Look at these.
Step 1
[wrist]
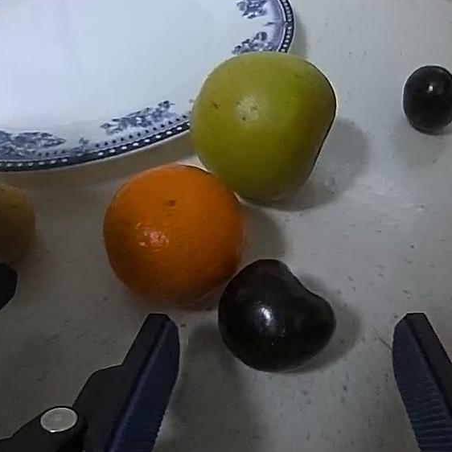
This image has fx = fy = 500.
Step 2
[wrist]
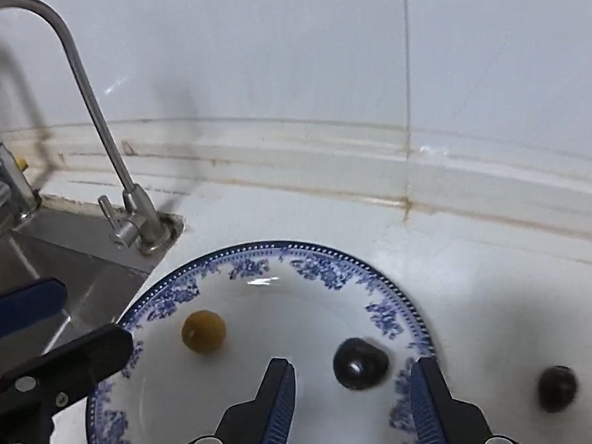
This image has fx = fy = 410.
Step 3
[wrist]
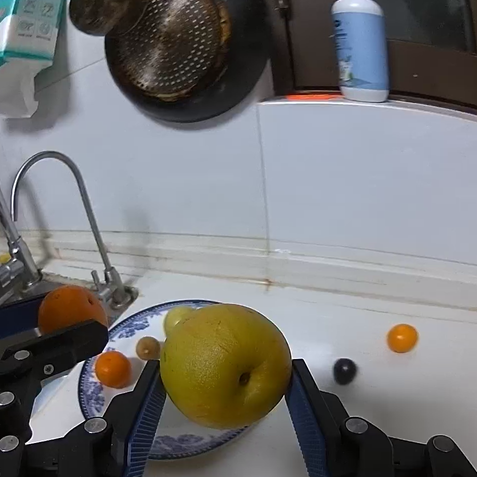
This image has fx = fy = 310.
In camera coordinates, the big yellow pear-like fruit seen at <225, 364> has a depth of 9.6cm.
